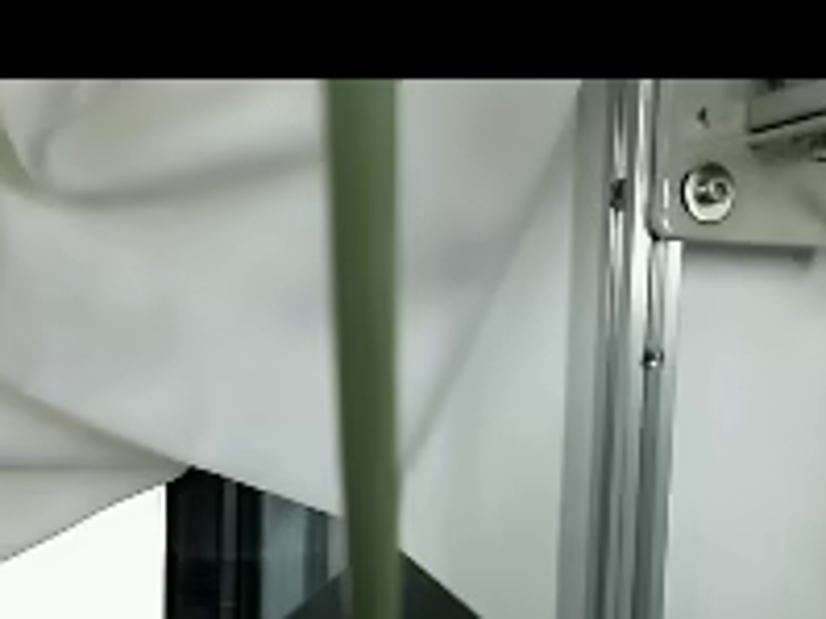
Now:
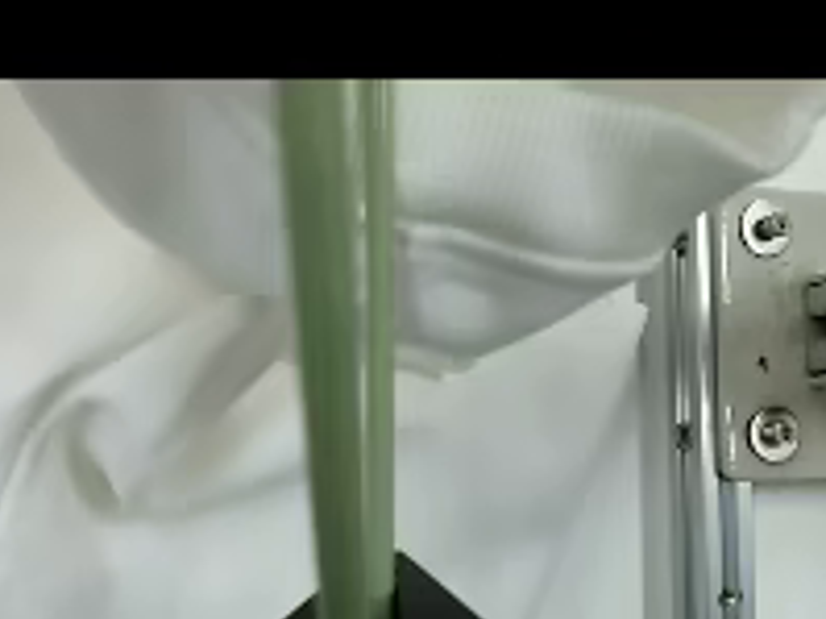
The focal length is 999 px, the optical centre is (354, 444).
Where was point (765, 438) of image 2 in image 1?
[699, 196]
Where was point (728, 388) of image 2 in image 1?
[665, 143]
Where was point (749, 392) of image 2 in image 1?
[686, 148]
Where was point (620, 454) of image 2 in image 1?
[552, 209]
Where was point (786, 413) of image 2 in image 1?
[722, 171]
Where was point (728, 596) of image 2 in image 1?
[650, 358]
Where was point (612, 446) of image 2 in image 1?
[544, 199]
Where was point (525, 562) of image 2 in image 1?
[449, 312]
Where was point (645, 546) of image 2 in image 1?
[572, 304]
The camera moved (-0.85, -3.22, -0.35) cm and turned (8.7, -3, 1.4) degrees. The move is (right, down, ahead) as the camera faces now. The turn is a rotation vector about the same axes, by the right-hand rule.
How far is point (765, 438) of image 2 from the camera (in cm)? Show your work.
Same point in image 1: (699, 196)
Lens distortion: small
Without the rotation = (699, 196) rotated by (-8.7, 3, -1.4) degrees = (744, 340)
Shift in y = 340 - 438 = -98 px
Pixels from centre = 340 - 444 = -104 px
Depth = (focal length * move down - pixels from centre * move ahead) / shift = (999 * (-3.22) - (-104) * (-0.35)) / (-98) = (-3216.78 - 36.4) / (-98) = -3253.18 / (-98) = 33.2 cm
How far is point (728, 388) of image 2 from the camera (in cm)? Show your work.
Same point in image 1: (665, 143)
Lens distortion: small
Without the rotation = (665, 143) rotated by (-8.7, 3, -1.4) degrees = (706, 291)
Shift in y = 291 - 388 = -97 px
Pixels from centre = 291 - 444 = -153 px
Depth = (focal length * move down - pixels from centre * move ahead) / shift = (999 * (-3.22) - (-153) * (-0.35)) / (-97) = (-3216.78 - 53.55) / (-97) = -3270.33 / (-97) = 33.7 cm
